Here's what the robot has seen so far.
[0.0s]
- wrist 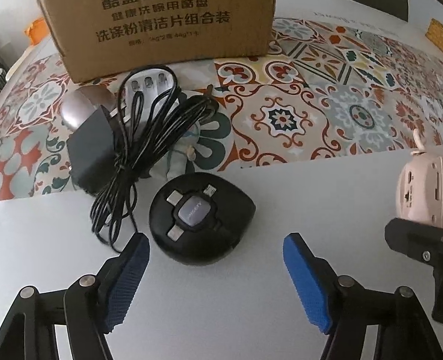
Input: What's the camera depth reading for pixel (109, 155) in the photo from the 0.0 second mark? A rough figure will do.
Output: about 13 cm
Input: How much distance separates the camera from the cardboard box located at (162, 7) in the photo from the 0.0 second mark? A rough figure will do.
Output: about 16 cm
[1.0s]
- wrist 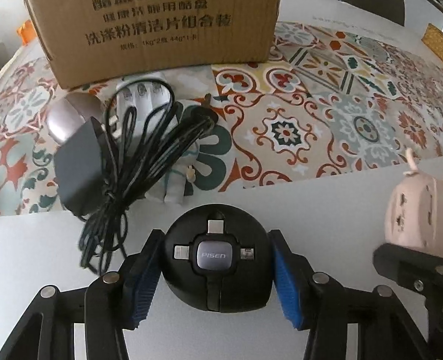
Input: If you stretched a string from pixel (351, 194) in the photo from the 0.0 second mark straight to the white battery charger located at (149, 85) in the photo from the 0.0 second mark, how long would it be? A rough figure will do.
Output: about 20 cm
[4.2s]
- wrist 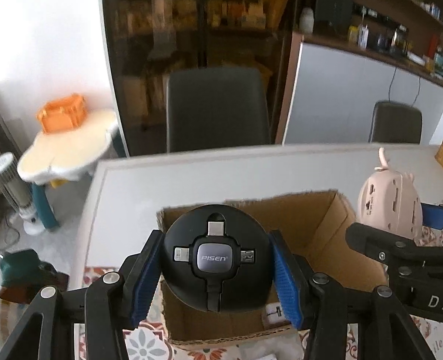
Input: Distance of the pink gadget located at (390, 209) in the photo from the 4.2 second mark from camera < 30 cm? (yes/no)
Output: yes
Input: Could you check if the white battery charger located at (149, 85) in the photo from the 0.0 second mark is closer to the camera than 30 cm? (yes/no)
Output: yes
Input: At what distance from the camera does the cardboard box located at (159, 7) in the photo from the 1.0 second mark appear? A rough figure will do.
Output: about 14 cm
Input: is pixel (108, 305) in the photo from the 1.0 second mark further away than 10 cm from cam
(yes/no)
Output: no
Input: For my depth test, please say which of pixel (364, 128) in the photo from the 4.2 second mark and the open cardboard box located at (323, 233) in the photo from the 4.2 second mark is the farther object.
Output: pixel (364, 128) in the photo from the 4.2 second mark
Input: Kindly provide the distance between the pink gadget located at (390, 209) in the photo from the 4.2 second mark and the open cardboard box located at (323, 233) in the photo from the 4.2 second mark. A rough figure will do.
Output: about 20 cm
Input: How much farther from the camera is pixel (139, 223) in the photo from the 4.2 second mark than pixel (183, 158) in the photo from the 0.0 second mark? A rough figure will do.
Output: 26 cm
